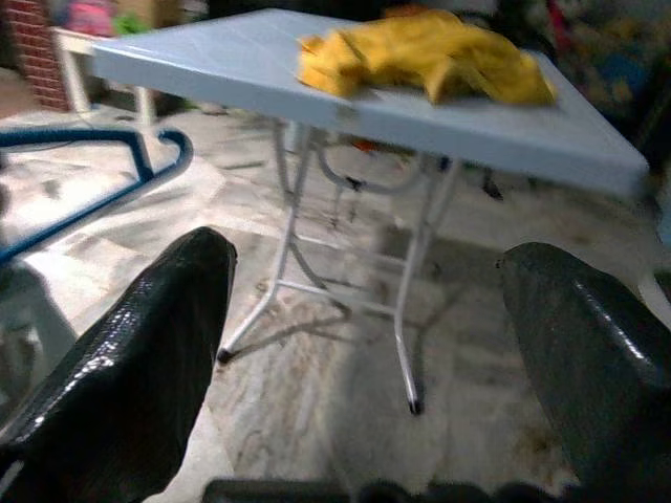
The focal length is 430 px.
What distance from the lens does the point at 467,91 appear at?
0.65 m

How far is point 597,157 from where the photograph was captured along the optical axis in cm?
50.1

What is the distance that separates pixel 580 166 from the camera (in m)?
0.51

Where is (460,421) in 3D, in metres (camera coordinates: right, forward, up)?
(0.300, 1.009, -0.412)

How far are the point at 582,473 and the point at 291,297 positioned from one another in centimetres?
124.3

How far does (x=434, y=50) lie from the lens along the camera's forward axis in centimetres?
59.5

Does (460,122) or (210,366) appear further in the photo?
(460,122)

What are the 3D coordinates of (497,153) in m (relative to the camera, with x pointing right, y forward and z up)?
(0.203, 0.528, 0.119)

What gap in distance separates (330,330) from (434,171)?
525 mm

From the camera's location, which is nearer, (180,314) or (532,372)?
(180,314)

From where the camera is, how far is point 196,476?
2.777ft

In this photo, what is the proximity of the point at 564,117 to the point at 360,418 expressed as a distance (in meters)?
0.75

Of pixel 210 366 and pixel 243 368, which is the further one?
pixel 243 368

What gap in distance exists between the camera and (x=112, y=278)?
1271 millimetres

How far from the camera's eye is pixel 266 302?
1.12 metres

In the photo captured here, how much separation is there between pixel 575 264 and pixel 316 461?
3.064 ft

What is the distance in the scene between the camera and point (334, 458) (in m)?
0.91

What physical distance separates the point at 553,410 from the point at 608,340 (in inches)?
0.89

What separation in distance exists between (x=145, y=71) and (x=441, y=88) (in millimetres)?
412

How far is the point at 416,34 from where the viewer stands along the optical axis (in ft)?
2.03

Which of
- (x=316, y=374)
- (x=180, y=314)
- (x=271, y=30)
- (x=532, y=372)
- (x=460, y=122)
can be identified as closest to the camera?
(x=180, y=314)

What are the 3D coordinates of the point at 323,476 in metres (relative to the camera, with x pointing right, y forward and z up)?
(-0.024, 0.874, -0.469)

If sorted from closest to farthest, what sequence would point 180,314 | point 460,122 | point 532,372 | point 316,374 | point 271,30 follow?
point 180,314 → point 532,372 → point 460,122 → point 271,30 → point 316,374
